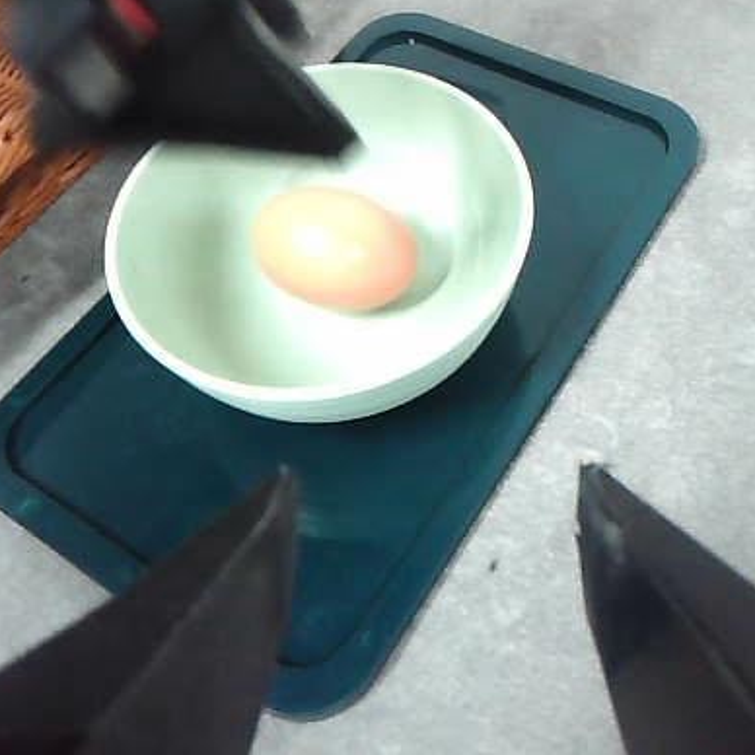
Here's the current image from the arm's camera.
Where would you grab the tray at (102, 454), its left or right side, to pull it out toward the nearest side edge of the image?
Answer: left
Does hugging the right side of the frame give more or less clearance from the tray at (102, 454) than hugging the left side?
Answer: more
